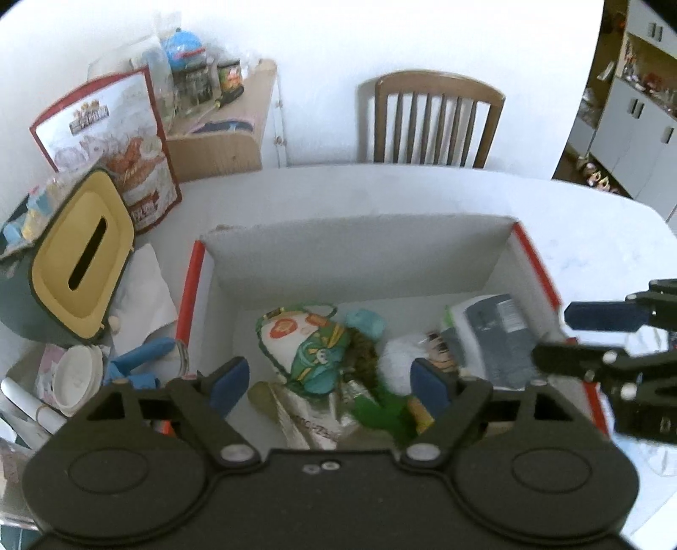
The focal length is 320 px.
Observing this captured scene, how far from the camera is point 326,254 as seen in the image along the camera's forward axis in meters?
0.260

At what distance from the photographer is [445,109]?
0.867 meters

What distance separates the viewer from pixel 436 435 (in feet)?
0.216

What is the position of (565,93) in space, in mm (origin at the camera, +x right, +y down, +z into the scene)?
(948, -793, 826)

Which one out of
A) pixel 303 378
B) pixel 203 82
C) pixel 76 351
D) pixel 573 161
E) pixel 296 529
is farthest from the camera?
pixel 573 161

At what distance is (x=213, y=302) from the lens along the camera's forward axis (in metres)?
0.241

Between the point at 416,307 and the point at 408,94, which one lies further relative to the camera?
the point at 408,94

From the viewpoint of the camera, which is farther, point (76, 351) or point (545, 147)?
point (545, 147)

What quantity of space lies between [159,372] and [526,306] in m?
0.339

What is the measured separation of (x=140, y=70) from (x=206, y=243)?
24.7 cm

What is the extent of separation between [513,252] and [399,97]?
2.629 ft

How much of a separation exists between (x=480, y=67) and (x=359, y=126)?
0.507m

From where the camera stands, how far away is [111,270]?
0.994ft

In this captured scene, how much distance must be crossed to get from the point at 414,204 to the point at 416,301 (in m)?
0.159

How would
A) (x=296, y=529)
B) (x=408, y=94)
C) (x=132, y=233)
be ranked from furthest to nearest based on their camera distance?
(x=408, y=94) > (x=132, y=233) > (x=296, y=529)

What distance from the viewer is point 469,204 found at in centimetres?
40.8

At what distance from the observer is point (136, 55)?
1.454 feet

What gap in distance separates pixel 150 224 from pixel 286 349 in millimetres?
318

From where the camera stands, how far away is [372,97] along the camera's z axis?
91.0 centimetres

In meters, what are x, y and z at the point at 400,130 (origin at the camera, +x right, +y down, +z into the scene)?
(0.221, -0.516, 0.922)

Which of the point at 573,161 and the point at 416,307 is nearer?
the point at 416,307

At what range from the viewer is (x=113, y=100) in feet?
0.815

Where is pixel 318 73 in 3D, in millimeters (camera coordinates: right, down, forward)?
(-43, -683, 832)
